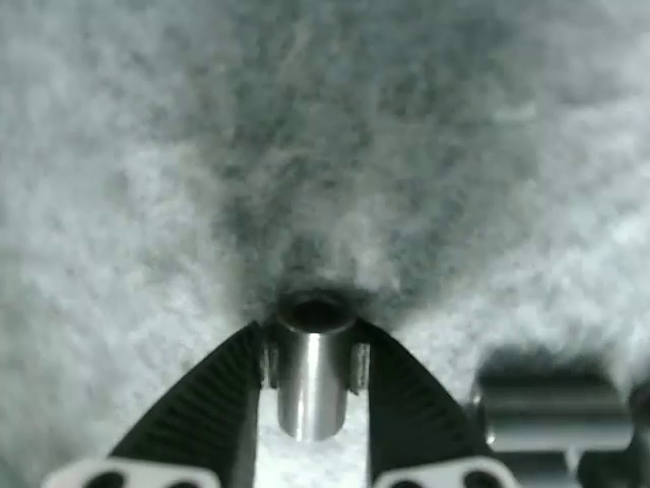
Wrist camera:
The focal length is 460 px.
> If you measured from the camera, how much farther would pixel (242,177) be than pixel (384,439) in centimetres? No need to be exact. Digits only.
2
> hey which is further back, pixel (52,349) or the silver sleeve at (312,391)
pixel (52,349)
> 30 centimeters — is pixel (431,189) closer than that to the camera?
Yes
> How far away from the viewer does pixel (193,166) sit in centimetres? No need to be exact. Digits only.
11
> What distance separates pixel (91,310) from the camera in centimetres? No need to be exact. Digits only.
13
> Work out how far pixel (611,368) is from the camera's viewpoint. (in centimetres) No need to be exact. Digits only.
13
